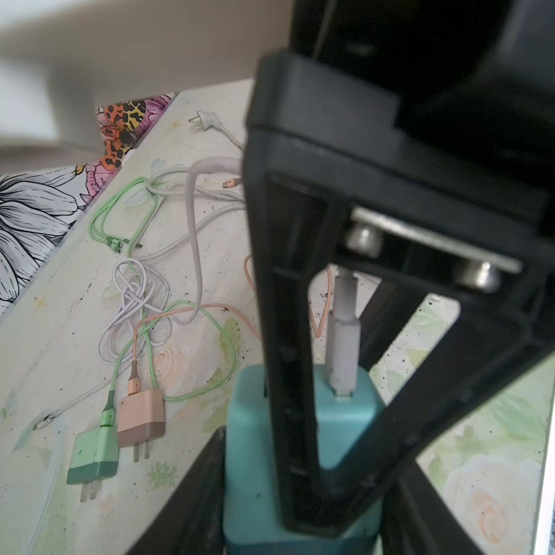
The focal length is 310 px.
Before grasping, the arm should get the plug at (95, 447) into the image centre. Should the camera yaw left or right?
left
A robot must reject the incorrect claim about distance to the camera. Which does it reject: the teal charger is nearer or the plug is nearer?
the plug is nearer
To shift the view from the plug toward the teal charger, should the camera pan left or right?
right
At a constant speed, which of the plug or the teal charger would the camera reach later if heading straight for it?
the plug
